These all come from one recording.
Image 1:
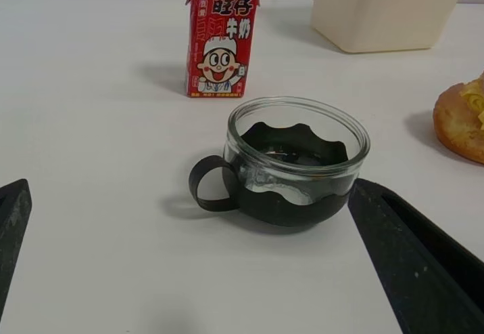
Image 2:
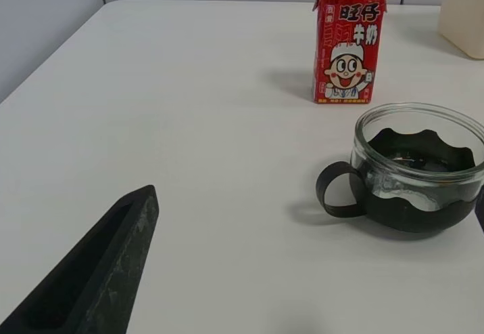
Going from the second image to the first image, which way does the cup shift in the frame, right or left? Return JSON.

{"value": "left"}

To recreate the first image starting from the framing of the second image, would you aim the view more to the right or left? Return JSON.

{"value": "right"}

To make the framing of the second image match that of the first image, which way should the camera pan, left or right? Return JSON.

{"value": "right"}

